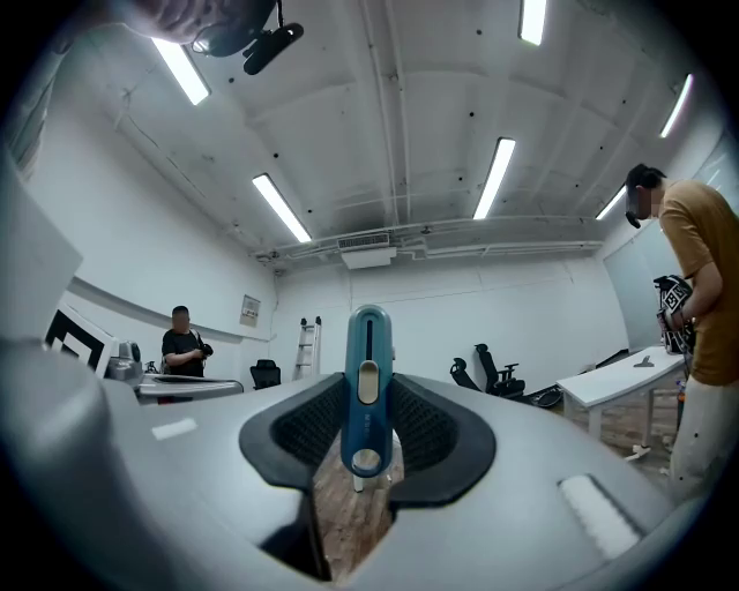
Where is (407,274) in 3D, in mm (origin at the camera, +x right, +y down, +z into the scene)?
(4194, -2097, 15641)

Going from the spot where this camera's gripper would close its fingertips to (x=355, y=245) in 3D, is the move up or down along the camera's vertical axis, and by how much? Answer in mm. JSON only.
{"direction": "up", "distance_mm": 4022}

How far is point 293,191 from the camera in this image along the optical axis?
430.86 inches

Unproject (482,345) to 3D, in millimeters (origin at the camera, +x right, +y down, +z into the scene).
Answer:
(9063, 3584, 11594)

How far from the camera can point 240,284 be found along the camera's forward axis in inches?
541.30

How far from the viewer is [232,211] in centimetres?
1151.8

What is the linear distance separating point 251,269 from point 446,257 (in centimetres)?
1796.2

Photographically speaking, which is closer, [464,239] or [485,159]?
[485,159]

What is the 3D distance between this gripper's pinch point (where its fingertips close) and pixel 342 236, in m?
13.287

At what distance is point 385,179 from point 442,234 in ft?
24.046

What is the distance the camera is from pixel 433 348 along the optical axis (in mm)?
12971

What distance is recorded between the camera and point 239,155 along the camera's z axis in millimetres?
7881

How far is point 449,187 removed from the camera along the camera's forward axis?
11300 millimetres

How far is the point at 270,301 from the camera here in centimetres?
1714.2

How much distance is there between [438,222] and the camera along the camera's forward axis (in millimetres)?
11055

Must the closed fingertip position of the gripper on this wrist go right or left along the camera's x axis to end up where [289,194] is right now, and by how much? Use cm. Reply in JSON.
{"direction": "left", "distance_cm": 496.6}

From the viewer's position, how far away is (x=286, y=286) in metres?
18.221

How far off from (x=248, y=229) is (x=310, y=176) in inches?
290.12

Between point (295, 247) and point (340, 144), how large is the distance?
9.724 m

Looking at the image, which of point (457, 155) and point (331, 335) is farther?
point (331, 335)

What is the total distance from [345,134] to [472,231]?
42.281ft

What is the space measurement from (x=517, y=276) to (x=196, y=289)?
25526 mm

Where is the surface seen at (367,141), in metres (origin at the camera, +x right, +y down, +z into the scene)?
(0.434, -8.771, 8.187)

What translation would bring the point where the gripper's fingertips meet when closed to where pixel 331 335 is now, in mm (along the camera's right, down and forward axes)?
(-2428, 3223, 15115)
